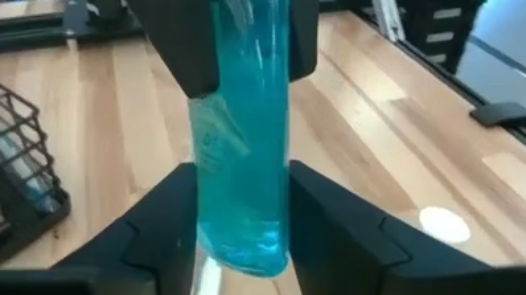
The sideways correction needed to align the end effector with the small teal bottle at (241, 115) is 0.2 cm to the left.
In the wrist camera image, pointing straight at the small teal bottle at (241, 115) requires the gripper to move up.
